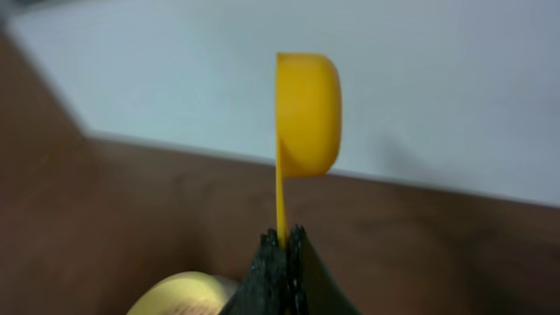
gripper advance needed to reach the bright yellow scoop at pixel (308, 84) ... 1.7 inches.
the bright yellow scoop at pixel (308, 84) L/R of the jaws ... Right.
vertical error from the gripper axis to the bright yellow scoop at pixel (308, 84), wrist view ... Up: 2.0 inches.
